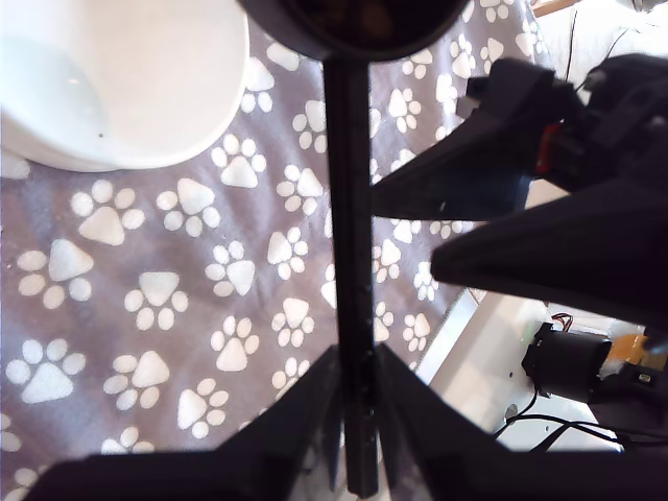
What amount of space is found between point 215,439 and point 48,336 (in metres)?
0.110

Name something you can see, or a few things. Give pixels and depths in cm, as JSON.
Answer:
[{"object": "black spoon", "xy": [348, 210], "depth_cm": 10.2}, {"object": "white food bowl", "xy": [115, 85], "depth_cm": 20.0}]

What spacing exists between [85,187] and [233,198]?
7.7cm

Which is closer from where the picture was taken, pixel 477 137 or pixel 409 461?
pixel 409 461

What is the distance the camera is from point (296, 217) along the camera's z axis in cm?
30.4

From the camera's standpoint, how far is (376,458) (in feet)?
0.425

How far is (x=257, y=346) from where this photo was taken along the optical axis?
0.293m

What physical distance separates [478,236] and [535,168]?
0.078 metres

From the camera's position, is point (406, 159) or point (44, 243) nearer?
point (44, 243)

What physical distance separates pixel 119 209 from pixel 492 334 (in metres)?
0.328

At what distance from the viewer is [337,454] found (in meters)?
0.117

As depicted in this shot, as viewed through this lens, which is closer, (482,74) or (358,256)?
(358,256)

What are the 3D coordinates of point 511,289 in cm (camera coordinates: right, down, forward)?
(4.7, 0.9, 13.1)

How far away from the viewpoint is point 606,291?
0.454ft

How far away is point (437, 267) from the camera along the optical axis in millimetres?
124

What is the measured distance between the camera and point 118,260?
242 millimetres

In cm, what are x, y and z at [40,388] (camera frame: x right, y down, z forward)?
(-14.1, 6.2, 22.2)

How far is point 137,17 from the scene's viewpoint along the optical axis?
0.204 meters
